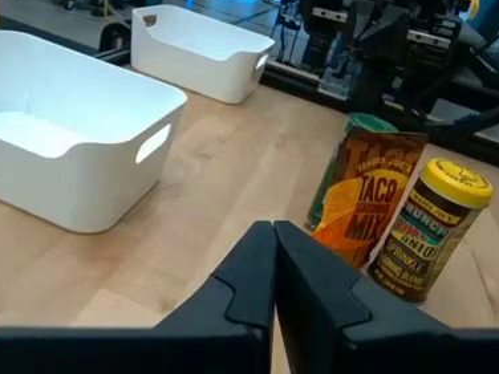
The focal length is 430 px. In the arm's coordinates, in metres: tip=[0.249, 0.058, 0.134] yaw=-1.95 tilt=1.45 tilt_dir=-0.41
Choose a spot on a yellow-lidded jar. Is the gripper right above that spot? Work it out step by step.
Yellow-lidded jar: at (451, 194)
Going straight down, the gripper lands: below the image
Offset right in the image: about 0.154 m
Offset up in the image: about 0.162 m
Image right, in the arm's axes = (cos(yaw), sin(yaw)) = (cos(-1.95), sin(-1.95)) = (-0.370, -0.929)
Image up, in the arm's axes = (-sin(yaw), cos(yaw)) = (0.929, -0.370)
Move = offset right * image right + offset up * image up = 0.154 * (-0.370, -0.929) + 0.162 * (0.929, -0.370) = (0.094, -0.203) m
Target = tip + move = (0.249, 0.058) + (0.094, -0.203) = (0.343, -0.145) m
Length of the move = sqrt(0.094^2 + (-0.203)^2) = 0.224 m
Lined up (within 0.02 m)? 0.224 >= 0.02, so no
